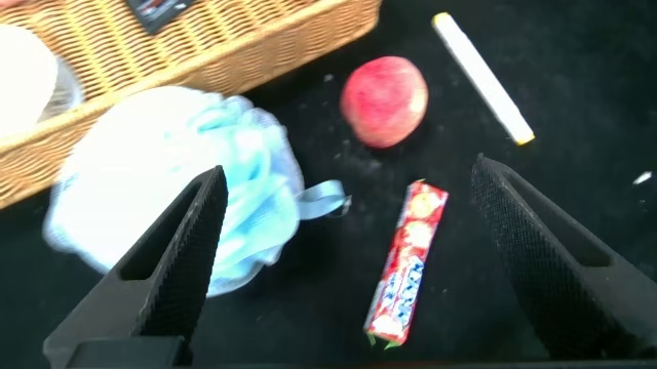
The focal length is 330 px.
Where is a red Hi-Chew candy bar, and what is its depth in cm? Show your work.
Location: (409, 260)
Edge pixels: (383, 339), (432, 186)
Apparent size = sqrt((432 - 383)**2 + (339 - 186)**2) = 161 px
Real size ~ 12.7 cm
Depth = focal length * real size / apparent size = 330 * 12.7 / 161 = 26.0 cm
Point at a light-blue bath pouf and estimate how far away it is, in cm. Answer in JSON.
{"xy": [154, 195], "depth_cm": 17.8}
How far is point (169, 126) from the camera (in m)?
0.189
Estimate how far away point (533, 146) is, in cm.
31.7
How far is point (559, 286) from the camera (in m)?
0.077
